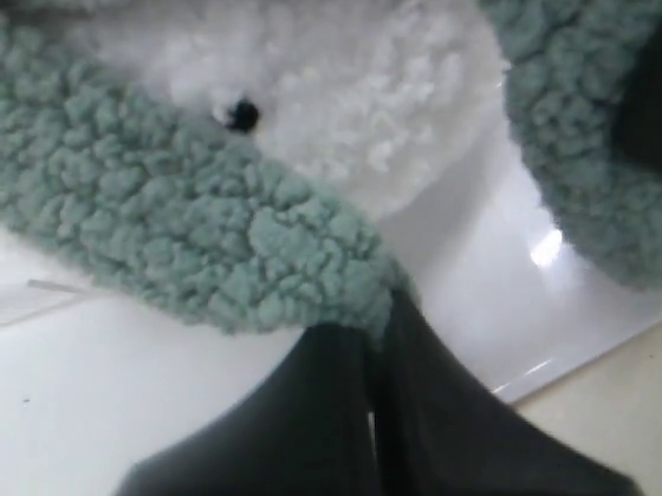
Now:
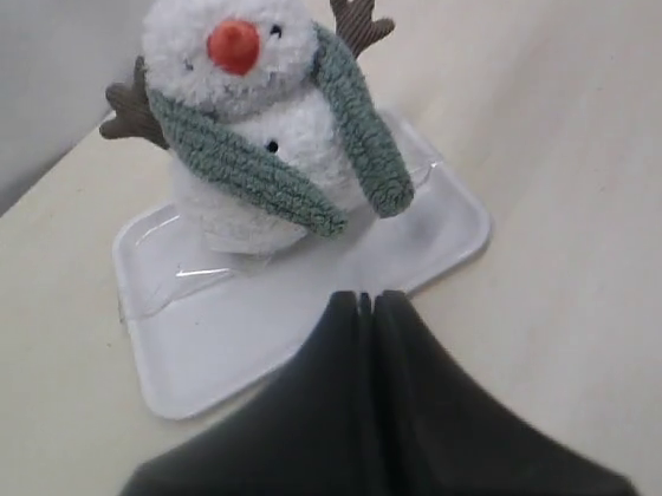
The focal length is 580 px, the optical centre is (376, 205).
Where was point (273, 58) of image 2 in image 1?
out of view
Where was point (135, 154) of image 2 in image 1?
out of view
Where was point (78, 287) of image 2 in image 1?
out of view
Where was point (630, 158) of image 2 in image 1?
out of view
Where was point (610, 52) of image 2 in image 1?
out of view
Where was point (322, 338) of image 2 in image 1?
on the gripper
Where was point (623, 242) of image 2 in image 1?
out of view
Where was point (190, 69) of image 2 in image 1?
out of view
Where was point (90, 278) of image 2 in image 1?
out of view
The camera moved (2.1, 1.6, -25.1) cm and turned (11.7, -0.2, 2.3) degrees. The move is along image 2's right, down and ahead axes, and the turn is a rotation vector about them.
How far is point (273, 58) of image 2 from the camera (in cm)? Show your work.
Same point in image 1: out of view, so can't triangulate
Depth ≈ 35.7 cm
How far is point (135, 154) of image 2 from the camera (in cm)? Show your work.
Same point in image 1: out of view, so can't triangulate
Depth ≈ 55.6 cm
